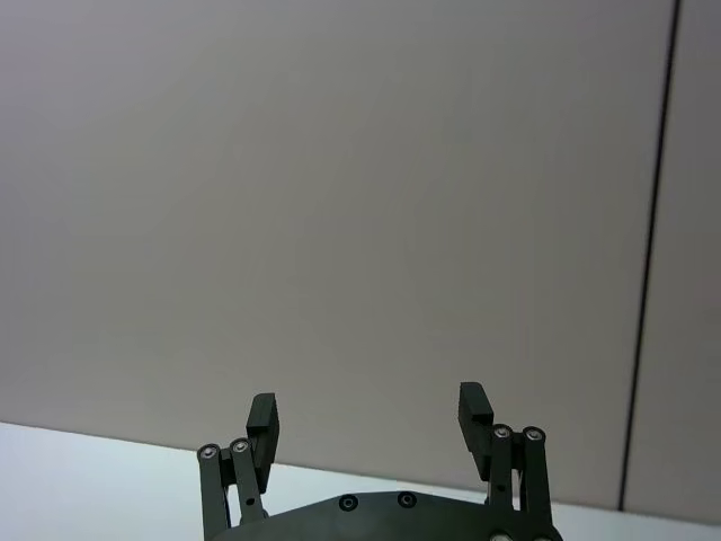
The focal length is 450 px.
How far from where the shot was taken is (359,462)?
449mm

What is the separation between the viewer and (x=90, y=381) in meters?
0.539

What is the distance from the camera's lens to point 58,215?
467 mm

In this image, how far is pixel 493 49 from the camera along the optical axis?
0.300 metres

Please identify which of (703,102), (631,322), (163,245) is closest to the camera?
(703,102)

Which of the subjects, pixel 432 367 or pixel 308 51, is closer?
pixel 308 51

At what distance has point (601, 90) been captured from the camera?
11.29 inches

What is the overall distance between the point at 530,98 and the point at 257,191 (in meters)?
0.231

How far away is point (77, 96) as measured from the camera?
41.2 centimetres

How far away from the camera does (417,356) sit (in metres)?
0.392

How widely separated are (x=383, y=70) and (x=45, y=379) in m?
0.557

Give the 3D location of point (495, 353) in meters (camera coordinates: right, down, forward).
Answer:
(0.114, 0.068, 0.367)

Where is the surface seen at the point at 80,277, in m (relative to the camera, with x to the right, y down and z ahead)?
(-0.308, 0.008, 0.489)

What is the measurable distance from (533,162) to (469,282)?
10.2cm

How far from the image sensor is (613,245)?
12.32 inches

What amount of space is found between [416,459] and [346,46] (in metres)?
0.367

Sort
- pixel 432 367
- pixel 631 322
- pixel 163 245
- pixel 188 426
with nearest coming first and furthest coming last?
pixel 631 322, pixel 432 367, pixel 163 245, pixel 188 426

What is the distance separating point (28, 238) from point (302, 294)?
0.330 metres

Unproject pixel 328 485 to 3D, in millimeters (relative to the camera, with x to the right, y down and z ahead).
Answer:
(-30, 220, 453)

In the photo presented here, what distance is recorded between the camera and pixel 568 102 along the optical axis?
295mm

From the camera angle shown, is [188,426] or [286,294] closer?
[286,294]

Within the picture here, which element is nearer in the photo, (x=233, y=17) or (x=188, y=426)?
(x=233, y=17)

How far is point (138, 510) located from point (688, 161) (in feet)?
1.796
